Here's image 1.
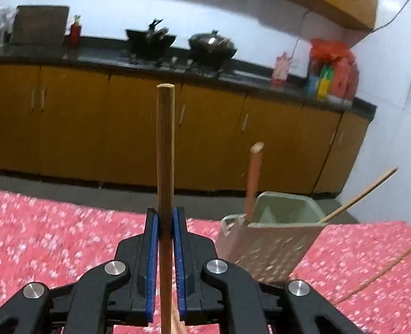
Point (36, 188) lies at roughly 1.30 m from the camera.
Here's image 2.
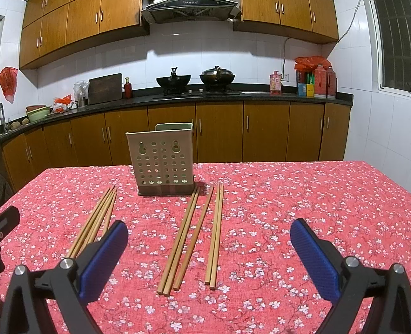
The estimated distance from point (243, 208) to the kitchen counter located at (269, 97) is 1.33 m.
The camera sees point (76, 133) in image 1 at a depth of 1.29 m.
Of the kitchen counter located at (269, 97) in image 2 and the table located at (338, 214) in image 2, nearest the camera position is the table.
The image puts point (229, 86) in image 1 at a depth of 1.39 m.
